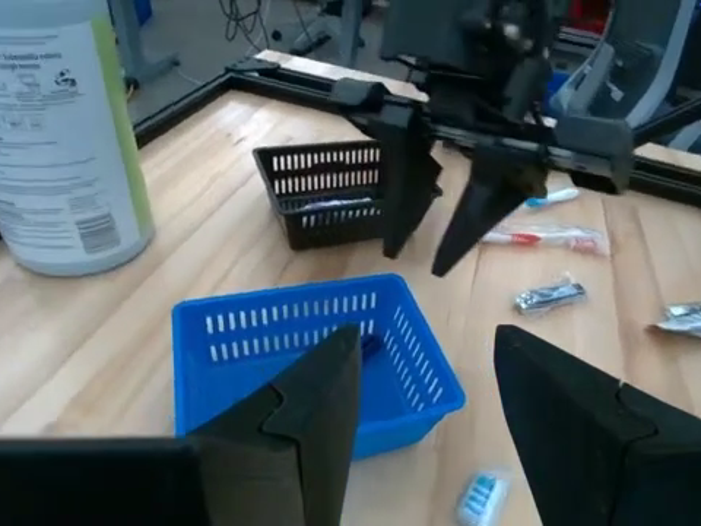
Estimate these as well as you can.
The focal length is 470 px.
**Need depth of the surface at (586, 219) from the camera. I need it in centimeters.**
About 53.3cm

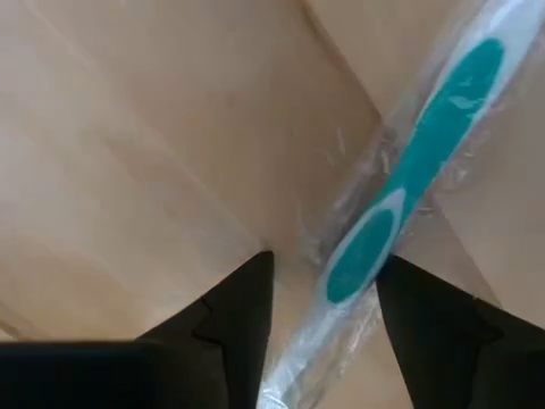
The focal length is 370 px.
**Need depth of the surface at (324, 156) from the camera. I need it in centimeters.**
About 9.4cm

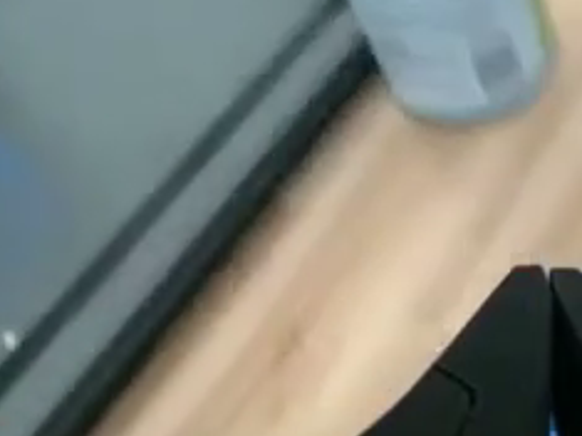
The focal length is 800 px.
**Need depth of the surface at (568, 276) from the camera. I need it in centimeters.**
About 9.9cm

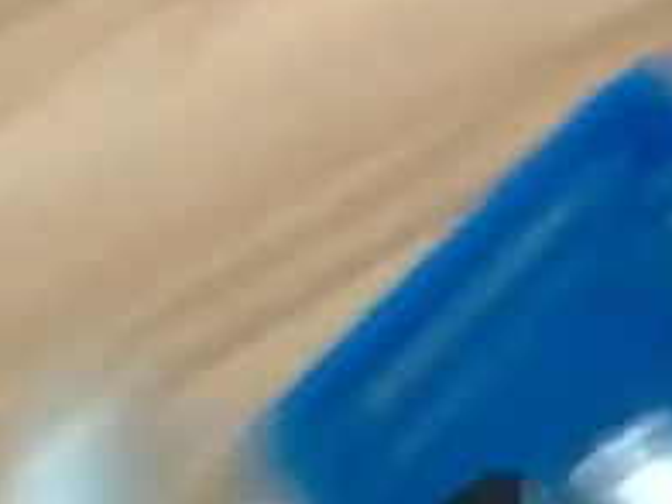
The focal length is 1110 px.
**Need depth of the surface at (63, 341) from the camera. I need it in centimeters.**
About 26.9cm

